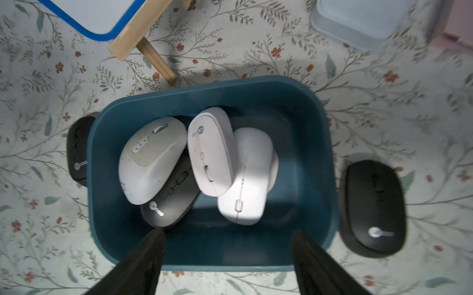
Prompt: How much more must the gripper move forward for its fingers to be level with the teal storage box at (x=270, y=103) (cm)? Tell me briefly.
Response: Close to 13.7 centimeters.

Prompt: How much more must the gripper move forward for its fingers to be level with the black mouse at (x=372, y=195) (cm)? Tell me briefly.
Response: Close to 7.1 centimeters.

Prompt: How much more must the gripper move forward for its fingers to be level with the white mouse at (x=151, y=152) (cm)? Tell me briefly.
Response: Close to 9.9 centimeters.

Prompt: How far left or right of the fingertips is the white mouse at (x=151, y=152) (cm)? Tell me briefly.
Response: Approximately 8.8 centimeters to the left.

Prompt: Lateral offset, tool tip to the teal storage box at (x=270, y=103) (cm)? Answer in a sentence.
Response: It comes to 4.7 centimeters to the right.

